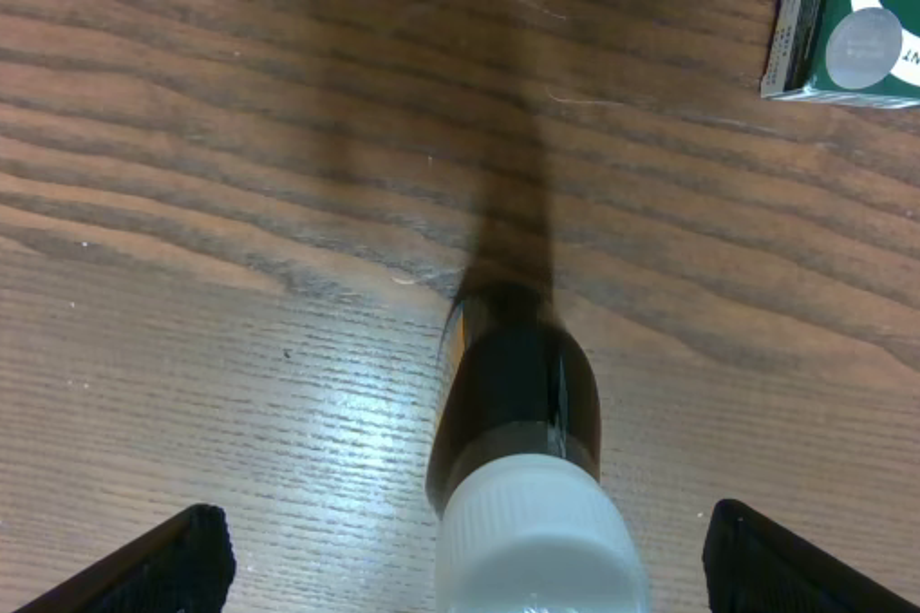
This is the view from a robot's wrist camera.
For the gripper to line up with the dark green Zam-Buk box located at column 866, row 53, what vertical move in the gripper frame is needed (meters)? A correction of 0.070 metres up.
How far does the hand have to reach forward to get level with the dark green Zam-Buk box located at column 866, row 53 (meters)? 0.085 metres forward.
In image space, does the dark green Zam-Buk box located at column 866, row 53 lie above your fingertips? Yes.
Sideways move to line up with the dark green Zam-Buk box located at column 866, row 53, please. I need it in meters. Best guess: 0.100 metres right.
